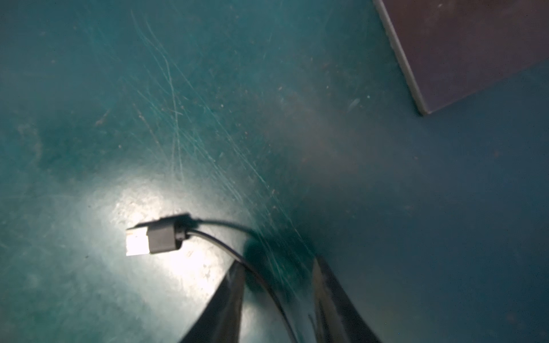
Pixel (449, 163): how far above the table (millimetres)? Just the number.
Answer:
0
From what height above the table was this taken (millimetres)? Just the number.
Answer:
98
